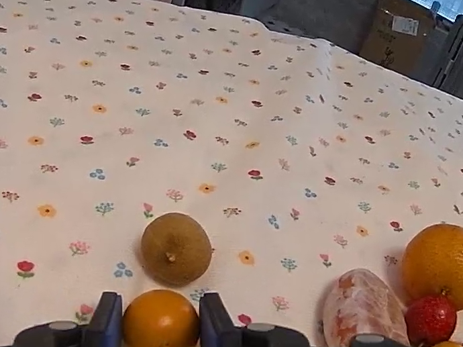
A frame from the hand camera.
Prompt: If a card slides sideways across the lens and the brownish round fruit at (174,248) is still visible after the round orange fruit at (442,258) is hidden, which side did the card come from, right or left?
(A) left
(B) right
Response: B

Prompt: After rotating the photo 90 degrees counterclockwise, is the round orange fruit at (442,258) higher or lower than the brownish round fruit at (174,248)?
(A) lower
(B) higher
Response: B

